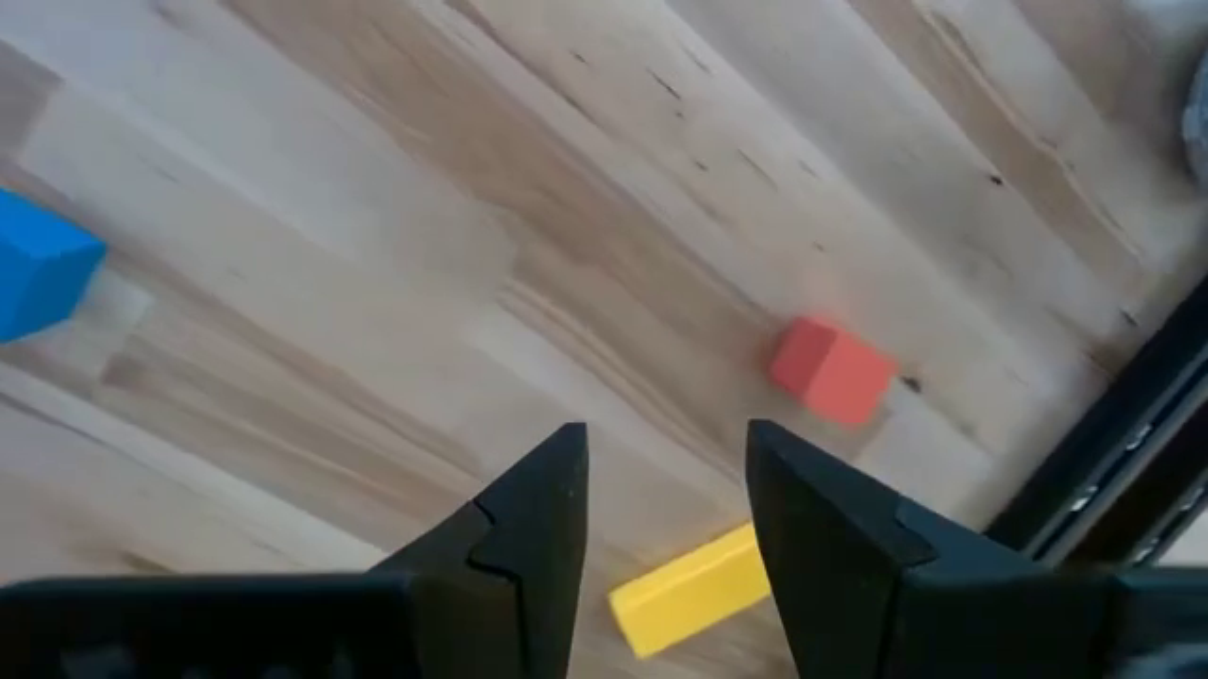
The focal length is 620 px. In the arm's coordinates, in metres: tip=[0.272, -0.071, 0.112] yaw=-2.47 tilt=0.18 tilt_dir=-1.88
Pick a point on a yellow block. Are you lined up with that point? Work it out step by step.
Yellow block: pixel (710, 583)
Spot straight below the gripper: (593, 303)
Gap right in the image: about 0.047 m
Gap up in the image: about -0.118 m
Image right, in the arm's axes = (cos(yaw), sin(yaw)) = (cos(-2.47), sin(-2.47)) = (-0.783, -0.622)
Image up, in the arm's axes = (-sin(yaw), cos(yaw)) = (0.622, -0.783)
Move = gap right * image right + gap up * image up = 0.047 * (-0.783, -0.622) + (-0.118) * (0.622, -0.783) = (-0.110, 0.063) m
Target = tip + move = (0.272, -0.071) + (-0.110, 0.063) = (0.162, -0.008) m
Length of the move = sqrt((-0.110)^2 + 0.063^2) = 0.127 m
Lined up (within 0.02 m)? 0.127 >= 0.02, so no
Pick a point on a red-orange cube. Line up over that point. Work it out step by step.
Red-orange cube: pixel (833, 370)
Spot straight below the gripper: (593, 303)
Gap right in the image: about 0.084 m
Gap up in the image: about -0.021 m
Image right, in the arm's axes = (cos(yaw), sin(yaw)) = (cos(-2.47), sin(-2.47)) = (-0.783, -0.622)
Image up, in the arm's axes = (-sin(yaw), cos(yaw)) = (0.622, -0.783)
Move = gap right * image right + gap up * image up = 0.084 * (-0.783, -0.622) + (-0.021) * (0.622, -0.783) = (-0.079, -0.036) m
Target = tip + move = (0.272, -0.071) + (-0.079, -0.036) = (0.193, -0.107) m
Length of the move = sqrt((-0.079)^2 + (-0.036)^2) = 0.087 m
Lined up before the move (within 0.02 m)? 0.087 >= 0.02, so no
